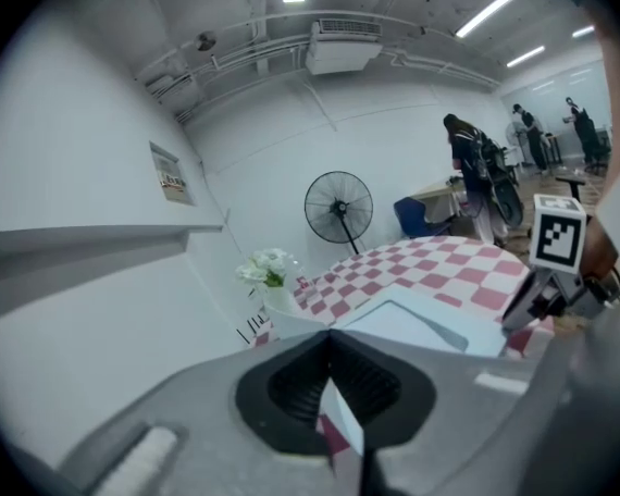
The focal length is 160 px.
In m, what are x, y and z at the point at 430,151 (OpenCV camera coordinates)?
(1.880, -1.556, 2.005)

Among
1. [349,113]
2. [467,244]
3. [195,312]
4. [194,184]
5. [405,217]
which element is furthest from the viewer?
[349,113]

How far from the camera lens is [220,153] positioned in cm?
170.6

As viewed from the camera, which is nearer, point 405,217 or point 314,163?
point 405,217

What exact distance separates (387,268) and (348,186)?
1.24m

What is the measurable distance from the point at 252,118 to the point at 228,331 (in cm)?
231.1

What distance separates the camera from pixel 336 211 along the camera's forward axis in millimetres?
1658

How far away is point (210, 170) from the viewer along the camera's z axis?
1719mm

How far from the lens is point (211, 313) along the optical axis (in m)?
1.07

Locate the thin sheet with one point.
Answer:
(344, 421)

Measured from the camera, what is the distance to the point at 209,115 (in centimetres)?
159.6

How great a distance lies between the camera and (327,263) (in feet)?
6.54

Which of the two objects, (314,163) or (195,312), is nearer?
(195,312)

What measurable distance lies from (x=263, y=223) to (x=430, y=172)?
2.56 meters

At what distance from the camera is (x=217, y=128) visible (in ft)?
5.40

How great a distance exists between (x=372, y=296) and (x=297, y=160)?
181.7cm

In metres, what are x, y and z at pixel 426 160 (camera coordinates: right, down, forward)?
(1.790, -1.381, 2.017)

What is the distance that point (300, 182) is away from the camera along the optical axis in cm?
186.2
